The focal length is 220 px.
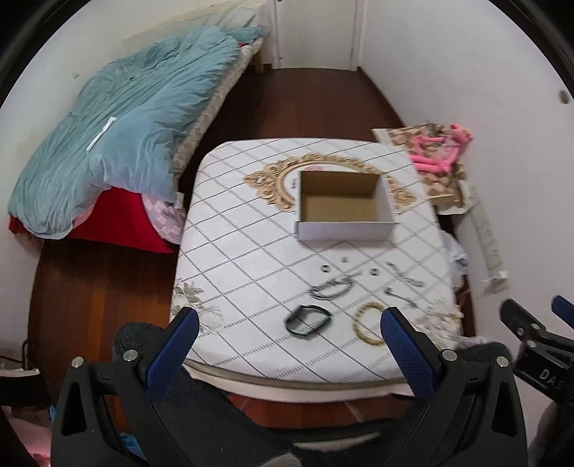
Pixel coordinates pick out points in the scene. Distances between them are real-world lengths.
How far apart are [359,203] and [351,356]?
31.2 centimetres

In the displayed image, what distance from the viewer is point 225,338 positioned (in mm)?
350

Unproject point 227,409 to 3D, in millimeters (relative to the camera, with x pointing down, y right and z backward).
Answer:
(272, -100, -279)

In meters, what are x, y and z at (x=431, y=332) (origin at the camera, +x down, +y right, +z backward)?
(0.169, 0.273, -0.332)

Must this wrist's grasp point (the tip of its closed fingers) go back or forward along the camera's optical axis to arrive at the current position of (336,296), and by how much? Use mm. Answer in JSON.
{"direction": "forward", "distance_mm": 247}

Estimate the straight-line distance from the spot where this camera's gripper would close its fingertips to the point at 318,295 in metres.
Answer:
0.261

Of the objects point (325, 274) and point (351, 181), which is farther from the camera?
point (351, 181)

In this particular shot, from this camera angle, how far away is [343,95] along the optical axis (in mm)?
1535

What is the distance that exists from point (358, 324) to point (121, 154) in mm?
651

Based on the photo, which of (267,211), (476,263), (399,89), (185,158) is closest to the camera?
(267,211)

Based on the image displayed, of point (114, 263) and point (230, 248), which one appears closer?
point (230, 248)

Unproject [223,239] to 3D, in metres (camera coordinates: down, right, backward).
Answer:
(-0.010, -0.131, -0.437)

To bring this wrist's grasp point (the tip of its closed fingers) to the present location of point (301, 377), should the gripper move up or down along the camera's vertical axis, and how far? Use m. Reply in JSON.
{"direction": "down", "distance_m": 0.187}

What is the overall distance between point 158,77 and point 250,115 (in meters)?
0.766

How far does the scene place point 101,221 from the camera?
23.17 inches

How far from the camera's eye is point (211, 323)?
0.362 metres

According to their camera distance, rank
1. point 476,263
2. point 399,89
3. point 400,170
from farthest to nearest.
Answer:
point 399,89 > point 476,263 > point 400,170

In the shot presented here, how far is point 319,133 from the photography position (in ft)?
4.166

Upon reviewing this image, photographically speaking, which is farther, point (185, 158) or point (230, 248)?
point (185, 158)

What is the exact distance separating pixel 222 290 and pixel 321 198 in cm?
27.9

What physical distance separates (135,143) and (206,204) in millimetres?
264

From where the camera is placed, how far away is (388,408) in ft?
1.976

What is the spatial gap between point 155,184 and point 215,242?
0.768ft

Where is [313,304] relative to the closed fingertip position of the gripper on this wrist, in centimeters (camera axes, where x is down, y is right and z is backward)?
(7.0, 4.4, -24.2)

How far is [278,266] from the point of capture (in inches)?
16.06

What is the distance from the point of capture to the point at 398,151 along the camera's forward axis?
1.791 ft

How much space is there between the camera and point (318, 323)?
0.357 m
